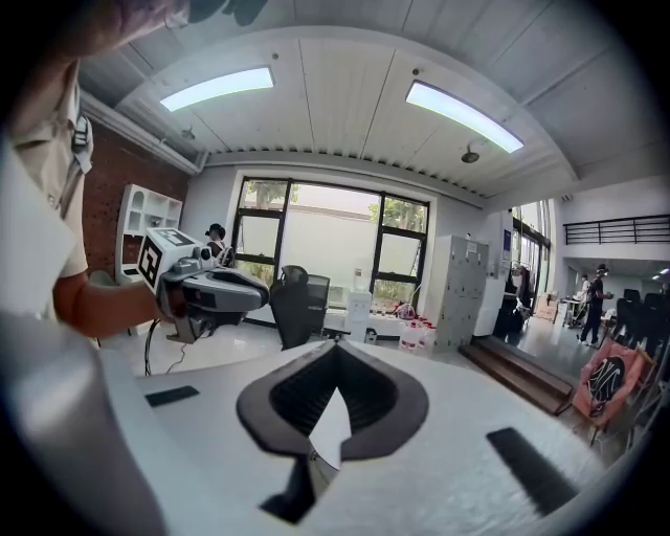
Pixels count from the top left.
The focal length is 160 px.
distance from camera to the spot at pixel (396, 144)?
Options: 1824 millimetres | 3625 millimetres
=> 1824 millimetres
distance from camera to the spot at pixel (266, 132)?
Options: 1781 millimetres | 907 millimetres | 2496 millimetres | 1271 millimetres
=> 1781 millimetres
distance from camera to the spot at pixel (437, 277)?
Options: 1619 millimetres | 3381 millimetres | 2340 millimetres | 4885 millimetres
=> 2340 millimetres
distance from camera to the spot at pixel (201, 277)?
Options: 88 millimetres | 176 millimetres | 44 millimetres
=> 176 millimetres
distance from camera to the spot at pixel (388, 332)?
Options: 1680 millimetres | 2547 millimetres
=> 2547 millimetres
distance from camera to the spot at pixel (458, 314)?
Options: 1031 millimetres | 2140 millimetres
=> 2140 millimetres
